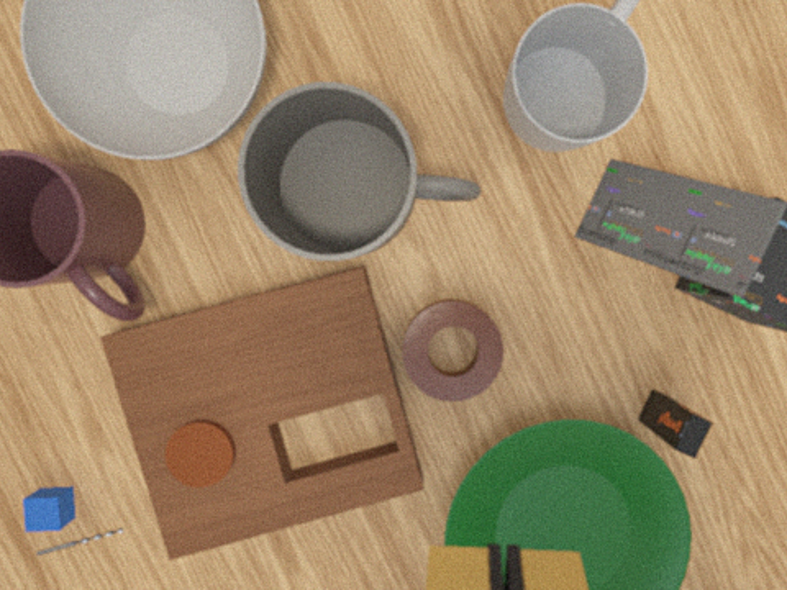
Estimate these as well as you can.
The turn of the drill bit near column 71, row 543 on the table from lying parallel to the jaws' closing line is 18°.
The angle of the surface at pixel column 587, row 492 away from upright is 90°.
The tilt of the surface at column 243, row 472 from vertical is 90°.
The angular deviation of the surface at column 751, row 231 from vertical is 40°.
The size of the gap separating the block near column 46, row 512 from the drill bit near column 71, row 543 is 14 millimetres.
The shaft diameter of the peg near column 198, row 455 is 40 millimetres.
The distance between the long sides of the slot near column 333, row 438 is 38 millimetres.
